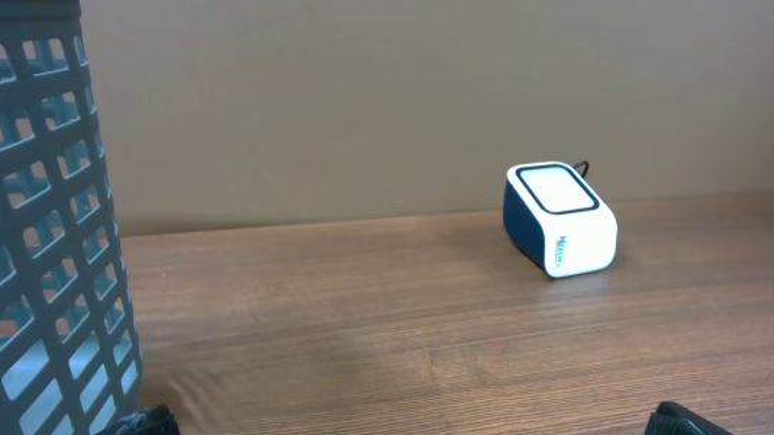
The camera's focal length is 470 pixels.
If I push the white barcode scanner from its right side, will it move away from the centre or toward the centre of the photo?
toward the centre

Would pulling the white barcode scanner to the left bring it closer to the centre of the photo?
yes

